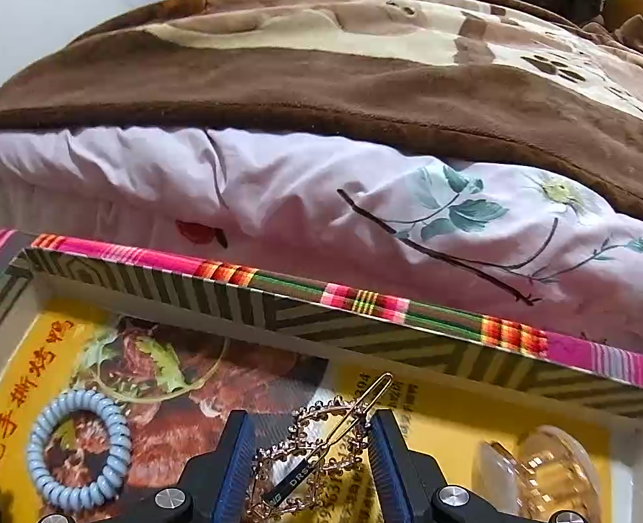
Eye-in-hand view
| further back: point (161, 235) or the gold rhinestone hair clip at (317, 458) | point (161, 235) |
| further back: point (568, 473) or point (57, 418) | point (57, 418) |
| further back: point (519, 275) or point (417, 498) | point (519, 275) |
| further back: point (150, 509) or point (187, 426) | point (187, 426) |
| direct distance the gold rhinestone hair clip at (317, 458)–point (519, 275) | 9.7 inches |
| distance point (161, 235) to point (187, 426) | 12.5 inches |
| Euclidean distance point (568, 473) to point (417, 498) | 2.0 inches |
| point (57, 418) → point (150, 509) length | 4.2 inches |
